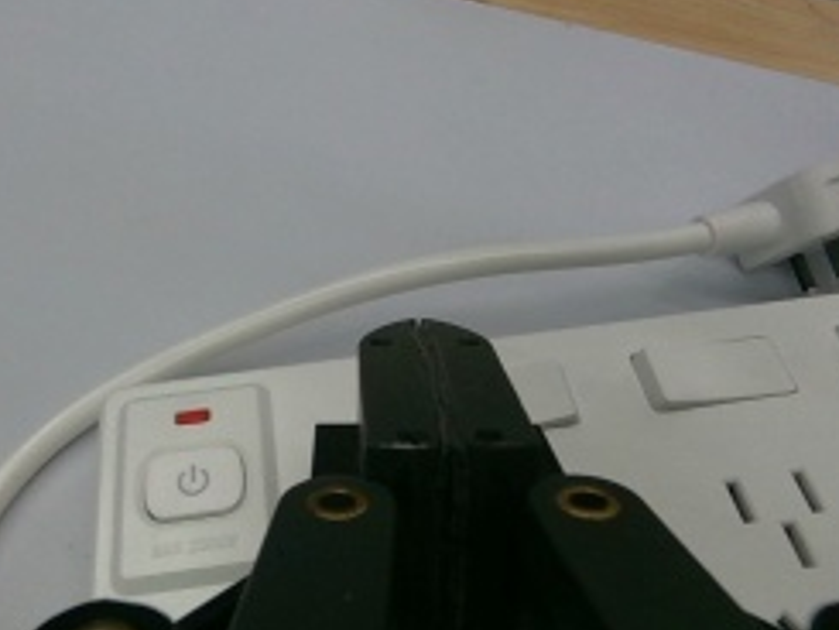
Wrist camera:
Estimate the power button at <193, 477>'s real width, not how big it looks in the image. Use metres.
Answer:
0.012 meters
